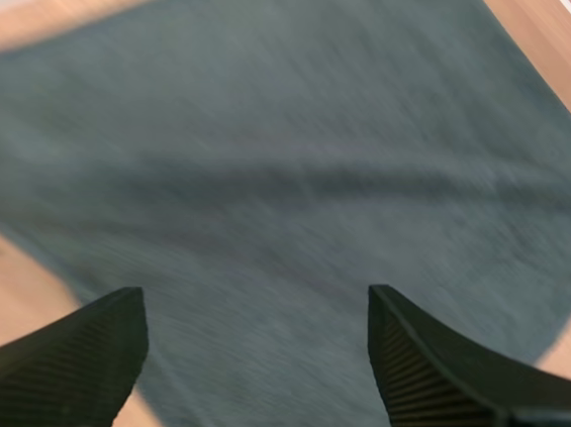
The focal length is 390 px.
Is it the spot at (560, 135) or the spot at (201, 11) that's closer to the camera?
The spot at (201, 11)
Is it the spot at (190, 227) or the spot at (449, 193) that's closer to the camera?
The spot at (190, 227)
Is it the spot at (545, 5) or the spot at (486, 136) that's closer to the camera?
The spot at (486, 136)
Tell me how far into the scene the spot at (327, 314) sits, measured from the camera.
0.223 meters
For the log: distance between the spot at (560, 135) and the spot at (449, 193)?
0.139 meters
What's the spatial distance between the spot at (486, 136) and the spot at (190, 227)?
0.236 meters
